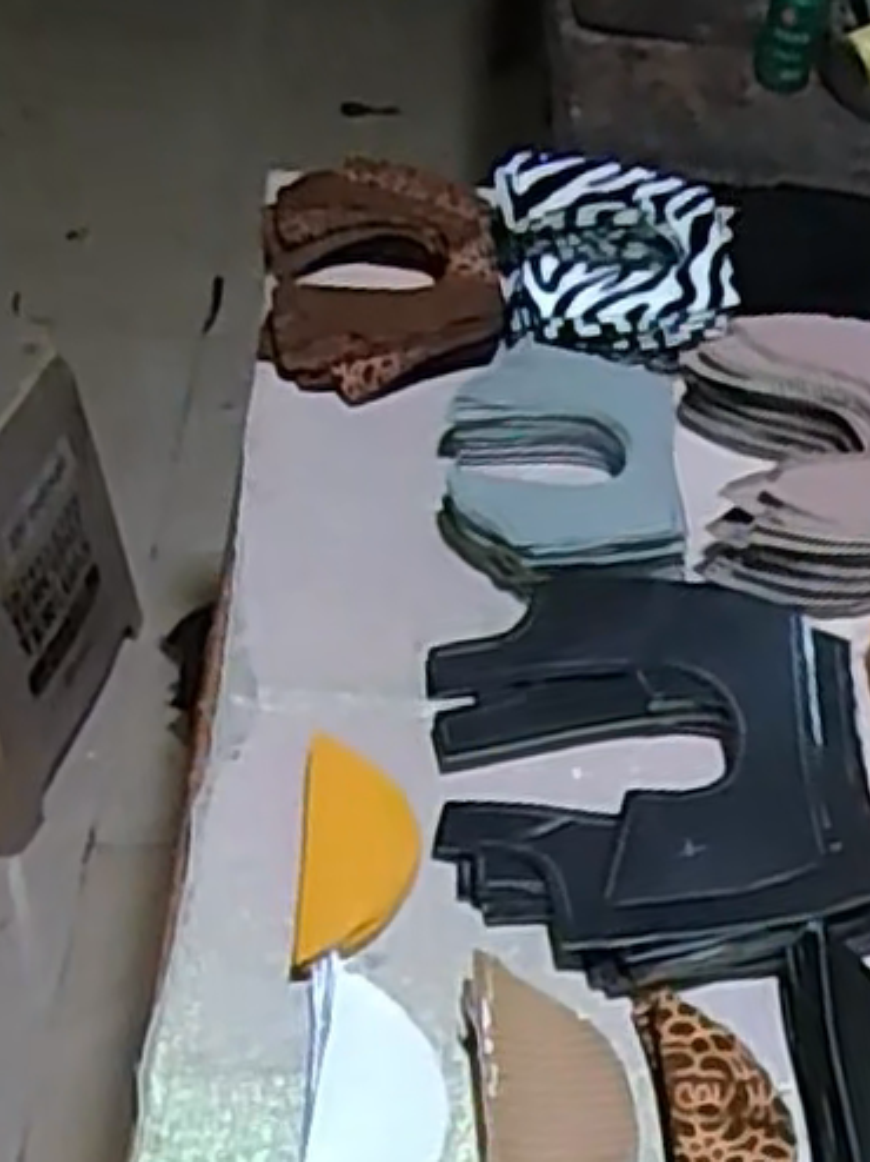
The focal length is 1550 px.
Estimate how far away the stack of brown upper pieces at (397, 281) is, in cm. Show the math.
Opposite edges: (363, 158), (363, 404)
Physical span ≈ 14.6 cm
Span in the image = 404 - 158 = 246 px
Depth = focal length × physical span / span in the image = 1550 × 14.6 / 246 = 92.0 cm
